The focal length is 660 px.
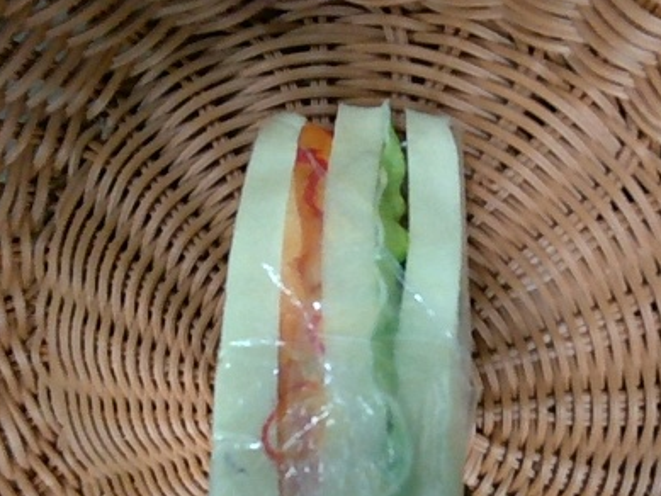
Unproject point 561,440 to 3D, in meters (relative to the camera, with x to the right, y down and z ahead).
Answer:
(0.068, 0.057, 0.184)

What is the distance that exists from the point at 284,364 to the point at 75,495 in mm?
153

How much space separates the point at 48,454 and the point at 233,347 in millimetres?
142

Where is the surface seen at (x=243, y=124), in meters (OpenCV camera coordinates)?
(-0.023, -0.034, 0.190)

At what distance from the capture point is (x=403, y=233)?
0.139 m

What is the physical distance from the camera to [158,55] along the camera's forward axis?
7.44 inches

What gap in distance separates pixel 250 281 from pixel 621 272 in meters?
0.102

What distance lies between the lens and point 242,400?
124mm

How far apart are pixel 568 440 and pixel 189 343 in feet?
0.391

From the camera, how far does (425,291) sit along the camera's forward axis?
0.432 feet

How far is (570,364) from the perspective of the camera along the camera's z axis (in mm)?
179

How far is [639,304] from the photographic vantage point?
171mm

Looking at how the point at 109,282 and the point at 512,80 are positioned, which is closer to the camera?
the point at 512,80

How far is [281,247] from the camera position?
0.444ft

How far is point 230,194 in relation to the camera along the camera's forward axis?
7.72 inches

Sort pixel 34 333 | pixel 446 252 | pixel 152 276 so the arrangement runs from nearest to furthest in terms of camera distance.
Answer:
pixel 446 252, pixel 152 276, pixel 34 333

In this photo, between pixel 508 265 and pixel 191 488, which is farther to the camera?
pixel 191 488

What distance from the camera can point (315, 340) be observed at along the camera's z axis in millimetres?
125

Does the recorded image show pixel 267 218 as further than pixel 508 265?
No

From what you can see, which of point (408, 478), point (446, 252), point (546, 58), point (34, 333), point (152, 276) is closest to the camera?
point (408, 478)

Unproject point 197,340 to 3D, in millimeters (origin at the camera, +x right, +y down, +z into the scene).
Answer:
(-41, 29, 208)

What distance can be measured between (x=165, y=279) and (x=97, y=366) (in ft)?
0.133

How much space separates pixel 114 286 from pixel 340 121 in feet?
0.318
